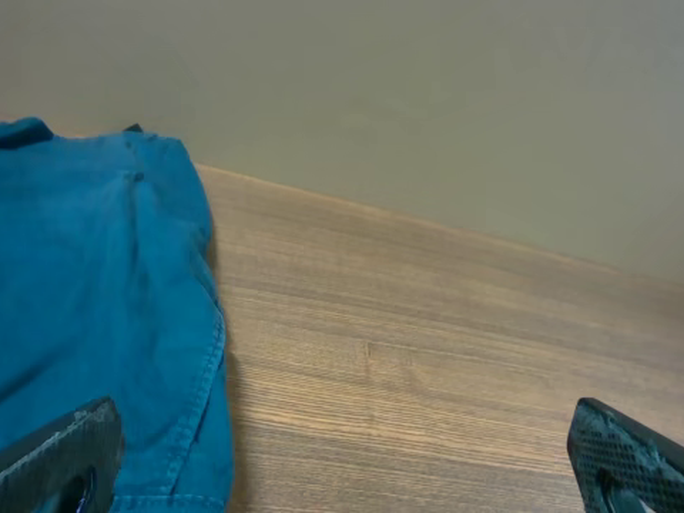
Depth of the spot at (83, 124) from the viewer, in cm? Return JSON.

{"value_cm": 56.7}

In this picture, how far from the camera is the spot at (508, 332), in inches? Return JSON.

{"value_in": 18.1}

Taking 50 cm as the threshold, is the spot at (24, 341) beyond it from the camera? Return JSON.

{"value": false}

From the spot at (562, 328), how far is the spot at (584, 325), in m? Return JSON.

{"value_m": 0.041}

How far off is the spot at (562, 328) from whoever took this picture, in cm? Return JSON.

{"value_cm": 49.4}

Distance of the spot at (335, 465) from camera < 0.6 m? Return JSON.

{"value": true}

